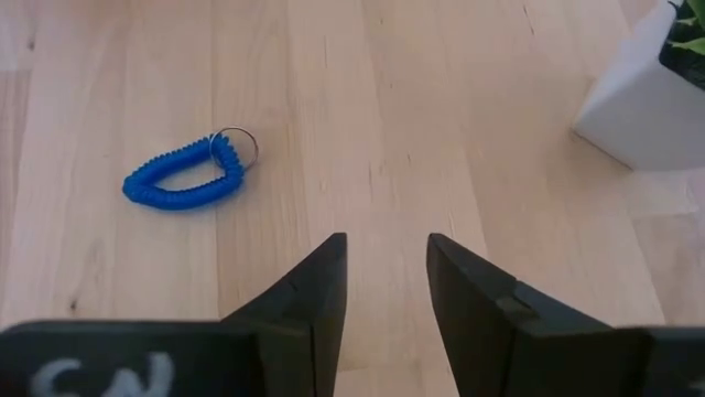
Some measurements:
- In the unaltered camera image, is the bright blue spring keychain to the right or left of the gripper?
a) left
b) right
- a
- Would the centre of the photo get closer to the bright blue spring keychain if the bright blue spring keychain were nudged slightly rightward?
a) no
b) yes
- b
